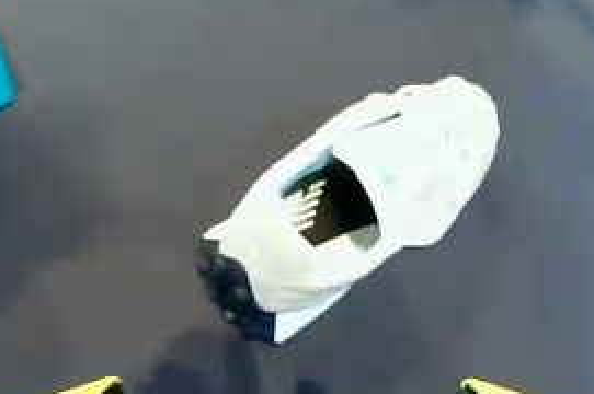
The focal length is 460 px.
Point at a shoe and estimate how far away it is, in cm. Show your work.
Position in the image: (389, 174)
Edge pixels: (310, 137), (389, 255)
Apparent size = sqrt((389 - 310)**2 + (255 - 137)**2) = 142 px
Actual size ~ 8.6 cm
Depth = focal length * actual size / apparent size = 460 * 8.6 / 142 = 27.9 cm
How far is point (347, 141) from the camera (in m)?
0.27
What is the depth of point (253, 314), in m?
0.28
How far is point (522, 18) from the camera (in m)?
0.55
